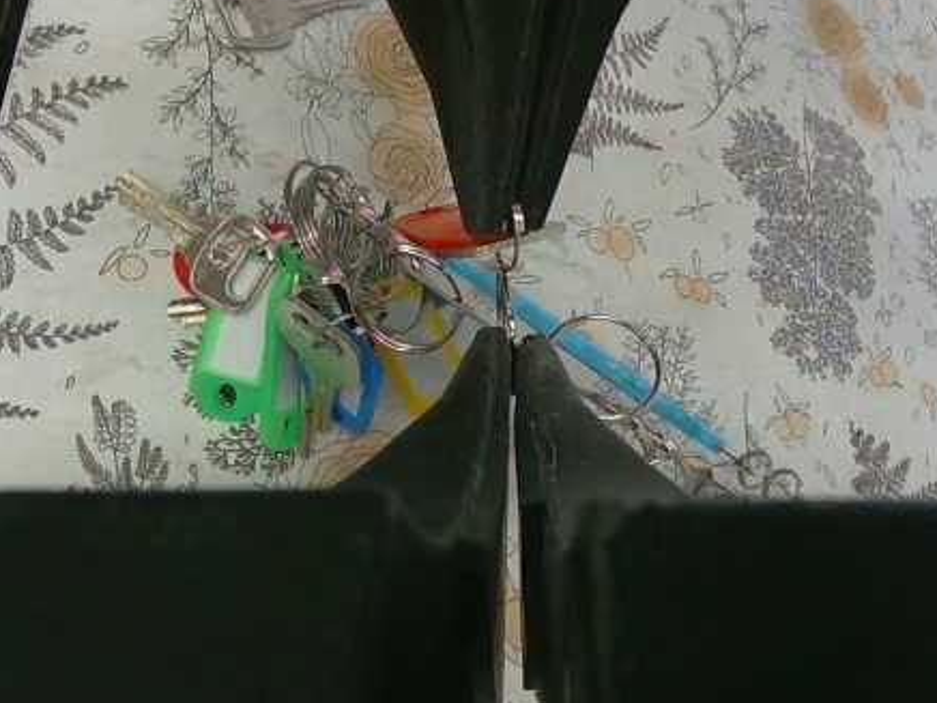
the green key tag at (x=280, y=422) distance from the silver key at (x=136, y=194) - 7 centimeters
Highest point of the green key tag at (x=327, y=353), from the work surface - 5 centimeters
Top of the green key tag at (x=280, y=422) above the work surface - 2 centimeters
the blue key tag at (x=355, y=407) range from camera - 23 centimeters
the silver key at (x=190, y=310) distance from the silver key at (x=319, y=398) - 4 centimeters
